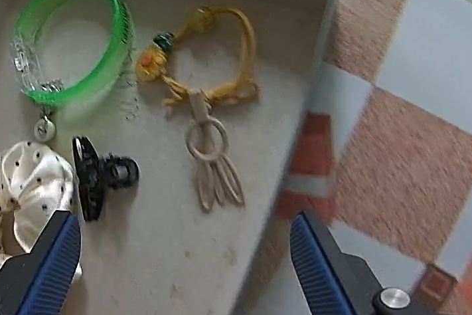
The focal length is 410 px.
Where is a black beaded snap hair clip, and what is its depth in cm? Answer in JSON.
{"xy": [96, 173], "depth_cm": 19.6}
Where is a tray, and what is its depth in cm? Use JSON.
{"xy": [148, 311], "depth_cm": 19.1}
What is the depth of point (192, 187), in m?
0.194
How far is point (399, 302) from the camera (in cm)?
7.2
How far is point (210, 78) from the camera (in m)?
0.200
